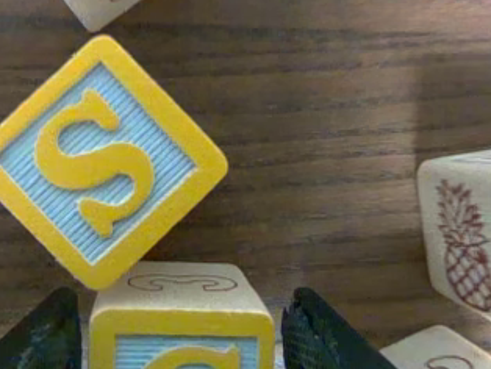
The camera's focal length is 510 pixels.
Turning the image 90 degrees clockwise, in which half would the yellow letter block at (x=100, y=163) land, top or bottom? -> Top.
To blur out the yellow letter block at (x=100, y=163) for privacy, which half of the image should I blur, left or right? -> Left.
